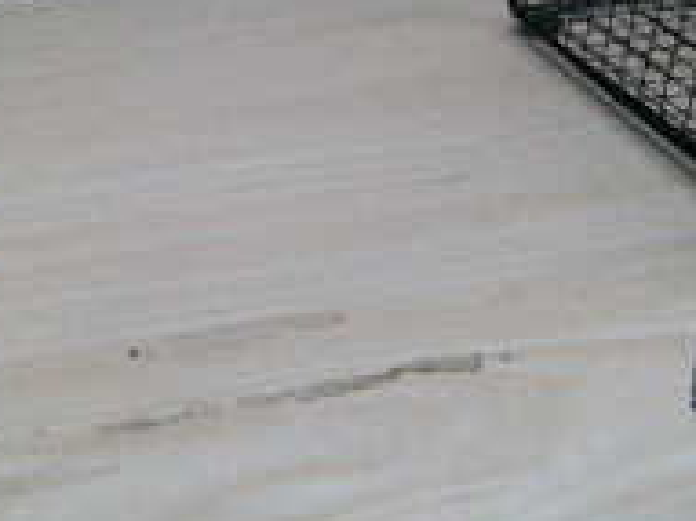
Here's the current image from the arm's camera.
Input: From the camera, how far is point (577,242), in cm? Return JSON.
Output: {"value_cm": 24.8}
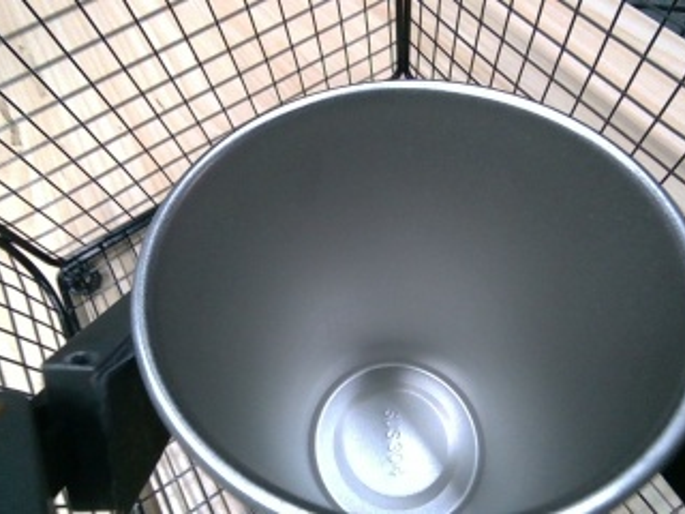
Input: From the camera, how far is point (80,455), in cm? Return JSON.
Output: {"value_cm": 6.2}
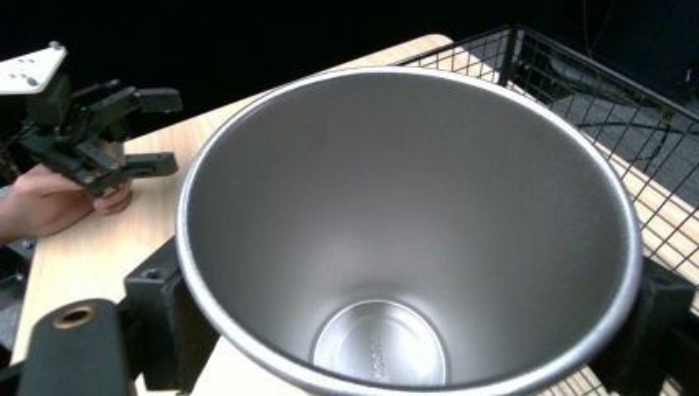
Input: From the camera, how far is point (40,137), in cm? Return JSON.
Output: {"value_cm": 31.0}
